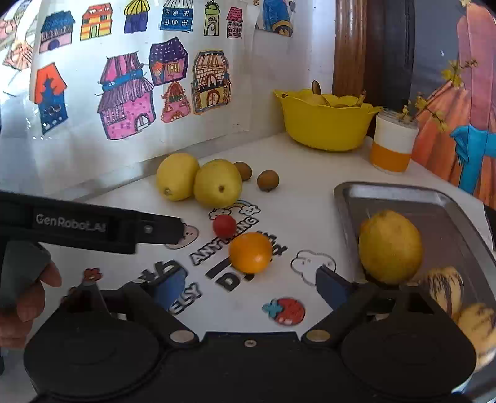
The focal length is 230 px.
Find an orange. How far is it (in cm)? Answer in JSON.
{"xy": [250, 252], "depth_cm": 17.3}
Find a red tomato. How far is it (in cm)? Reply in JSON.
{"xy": [224, 224], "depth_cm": 21.1}
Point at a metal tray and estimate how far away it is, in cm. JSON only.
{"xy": [403, 193], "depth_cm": 27.4}
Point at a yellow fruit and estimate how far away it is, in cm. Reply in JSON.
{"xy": [390, 246], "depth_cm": 14.5}
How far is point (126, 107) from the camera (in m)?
0.236
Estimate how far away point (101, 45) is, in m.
0.170
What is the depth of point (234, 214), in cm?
25.4
